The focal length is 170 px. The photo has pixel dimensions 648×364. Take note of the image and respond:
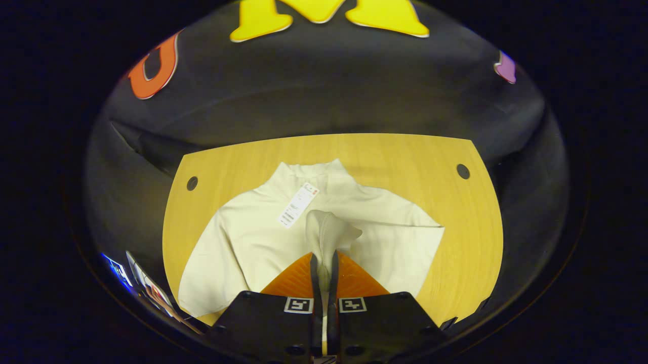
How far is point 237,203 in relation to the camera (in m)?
0.370

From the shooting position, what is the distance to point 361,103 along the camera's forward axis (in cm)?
34.4

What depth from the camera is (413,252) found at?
282mm

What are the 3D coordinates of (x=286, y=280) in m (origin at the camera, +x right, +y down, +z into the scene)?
(-0.027, 0.075, 0.094)

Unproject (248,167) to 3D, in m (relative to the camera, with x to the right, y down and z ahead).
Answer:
(-0.221, -0.063, 0.431)

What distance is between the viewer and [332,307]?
0.067 meters

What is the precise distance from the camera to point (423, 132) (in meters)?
0.427

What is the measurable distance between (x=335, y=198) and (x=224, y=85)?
0.415m

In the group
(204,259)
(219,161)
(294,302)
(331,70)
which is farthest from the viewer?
(219,161)

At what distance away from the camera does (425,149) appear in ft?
1.371

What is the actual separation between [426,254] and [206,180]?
2.147 ft

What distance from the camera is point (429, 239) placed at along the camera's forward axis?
29.3cm

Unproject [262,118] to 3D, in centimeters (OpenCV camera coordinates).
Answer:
(-17.0, -21.2, 38.4)

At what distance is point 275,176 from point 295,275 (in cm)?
32.5

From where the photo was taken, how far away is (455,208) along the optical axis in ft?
1.068

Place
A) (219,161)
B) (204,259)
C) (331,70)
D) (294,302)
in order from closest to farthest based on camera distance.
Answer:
1. (294,302)
2. (331,70)
3. (204,259)
4. (219,161)

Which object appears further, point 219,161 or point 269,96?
point 219,161

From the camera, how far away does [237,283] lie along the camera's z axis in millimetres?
271

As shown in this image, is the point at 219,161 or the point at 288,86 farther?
the point at 219,161

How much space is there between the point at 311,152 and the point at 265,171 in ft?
0.456

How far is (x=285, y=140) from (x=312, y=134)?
3.30 inches

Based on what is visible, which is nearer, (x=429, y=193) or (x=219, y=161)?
(x=429, y=193)

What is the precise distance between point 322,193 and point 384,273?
239 mm
